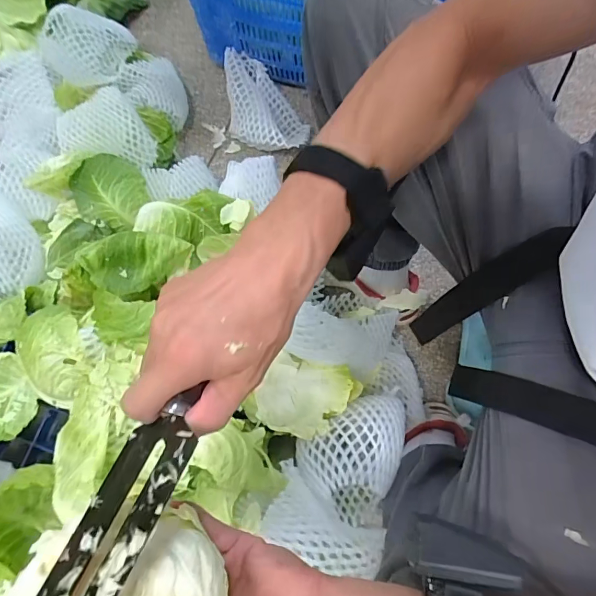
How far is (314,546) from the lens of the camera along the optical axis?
1.409 feet

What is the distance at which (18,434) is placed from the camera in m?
0.552

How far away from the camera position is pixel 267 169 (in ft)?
2.087

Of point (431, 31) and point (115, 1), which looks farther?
point (115, 1)

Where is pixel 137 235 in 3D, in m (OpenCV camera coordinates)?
(-0.221, -0.086, 0.566)

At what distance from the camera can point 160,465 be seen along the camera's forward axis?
22.8 cm

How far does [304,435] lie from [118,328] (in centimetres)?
27.7

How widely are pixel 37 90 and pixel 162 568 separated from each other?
36.61 inches

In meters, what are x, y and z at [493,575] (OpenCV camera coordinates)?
(0.125, 0.177, 0.263)

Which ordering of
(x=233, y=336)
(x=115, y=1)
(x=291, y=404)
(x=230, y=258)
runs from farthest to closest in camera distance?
1. (x=115, y=1)
2. (x=291, y=404)
3. (x=230, y=258)
4. (x=233, y=336)

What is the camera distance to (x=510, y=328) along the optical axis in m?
0.364

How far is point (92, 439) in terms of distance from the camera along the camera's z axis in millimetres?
528

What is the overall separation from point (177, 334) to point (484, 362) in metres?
0.504

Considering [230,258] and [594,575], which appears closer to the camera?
[230,258]

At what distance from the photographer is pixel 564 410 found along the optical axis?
333 millimetres

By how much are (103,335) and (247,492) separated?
0.855 ft

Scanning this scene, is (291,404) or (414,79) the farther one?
(291,404)

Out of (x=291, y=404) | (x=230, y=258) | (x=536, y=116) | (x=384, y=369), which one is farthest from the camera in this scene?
(x=384, y=369)

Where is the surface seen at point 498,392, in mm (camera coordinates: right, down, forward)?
(174, 82, 357)

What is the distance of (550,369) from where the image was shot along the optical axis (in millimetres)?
345

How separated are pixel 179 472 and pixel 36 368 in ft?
1.370

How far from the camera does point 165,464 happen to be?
0.740 feet

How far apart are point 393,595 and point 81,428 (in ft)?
1.436
